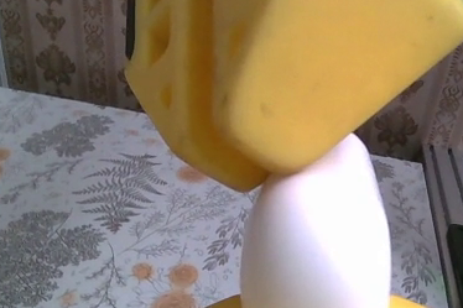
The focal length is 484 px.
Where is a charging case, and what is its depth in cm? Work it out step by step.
Pixel: (311, 281)
Endpoints: (240, 288), (390, 288)
Size in pixels = 390 - 240 = 150 px
True size ≈ 2.0 cm
Distance from the camera = focal length · true size / size in pixels = 484 · 2.0 / 150 = 6.5 cm
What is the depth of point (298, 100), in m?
0.064
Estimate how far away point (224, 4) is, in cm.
7.0
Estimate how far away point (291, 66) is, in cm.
6.2
